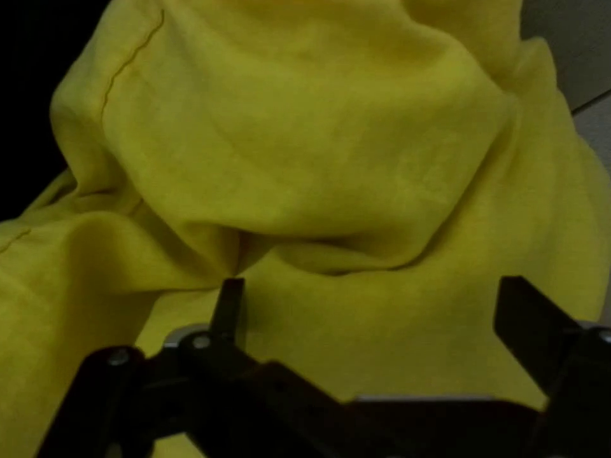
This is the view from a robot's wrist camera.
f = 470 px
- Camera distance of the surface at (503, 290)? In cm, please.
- I'd say 15.9 centimeters.
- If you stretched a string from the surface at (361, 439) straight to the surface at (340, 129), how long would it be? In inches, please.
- approx 4.3 inches
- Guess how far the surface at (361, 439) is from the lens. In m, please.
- Roughly 0.074 meters.
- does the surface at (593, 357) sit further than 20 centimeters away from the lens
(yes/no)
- No.
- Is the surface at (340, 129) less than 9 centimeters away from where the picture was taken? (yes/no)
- No.
